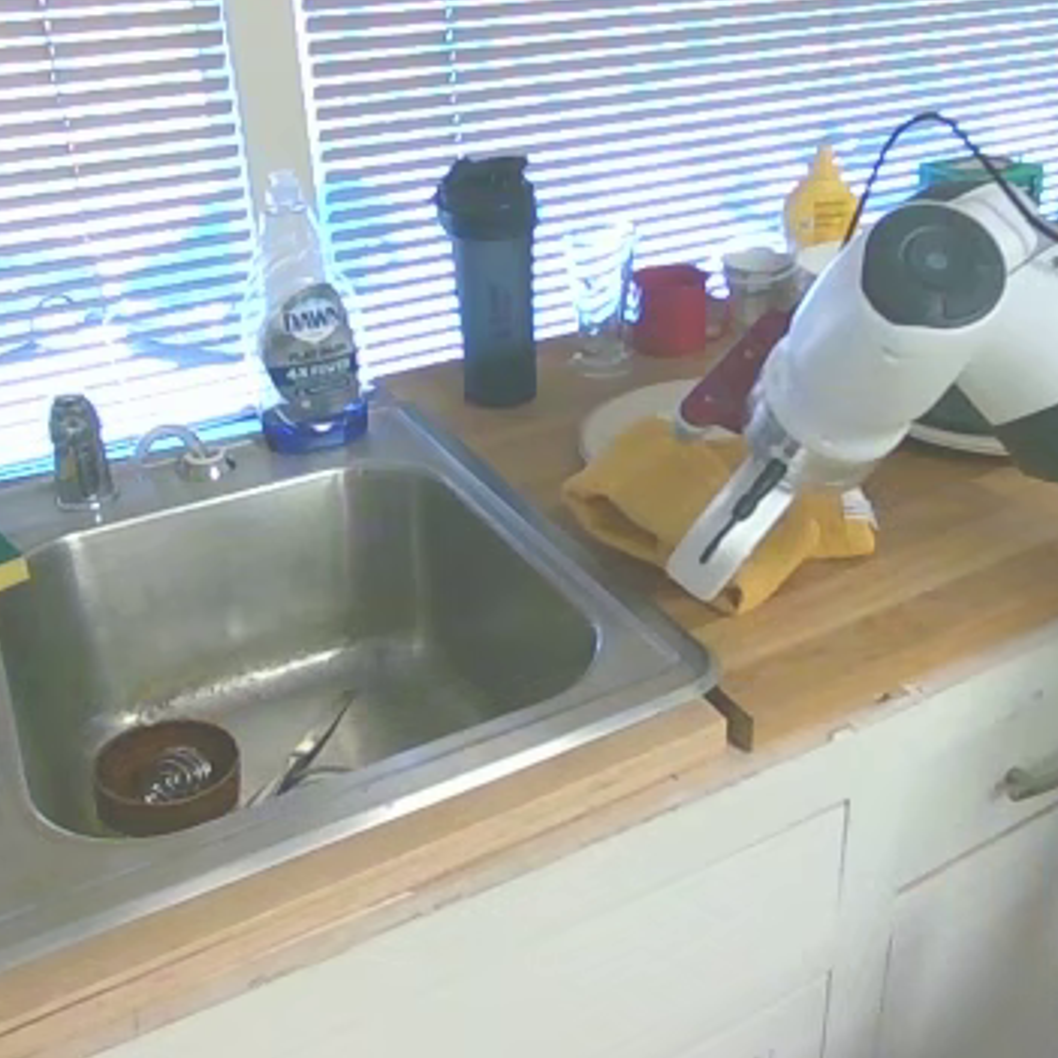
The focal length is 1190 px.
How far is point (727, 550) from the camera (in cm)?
68.9
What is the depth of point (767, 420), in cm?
67.7
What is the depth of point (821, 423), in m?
0.644
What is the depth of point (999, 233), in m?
0.601
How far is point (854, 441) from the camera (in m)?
0.647
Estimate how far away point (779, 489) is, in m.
0.702
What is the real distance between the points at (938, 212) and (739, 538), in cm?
21.2
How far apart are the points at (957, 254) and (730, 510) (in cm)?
18.9
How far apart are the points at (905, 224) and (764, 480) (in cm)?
17.2
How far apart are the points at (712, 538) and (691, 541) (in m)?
0.030
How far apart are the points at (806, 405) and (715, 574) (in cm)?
12.3
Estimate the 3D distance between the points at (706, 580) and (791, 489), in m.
0.074
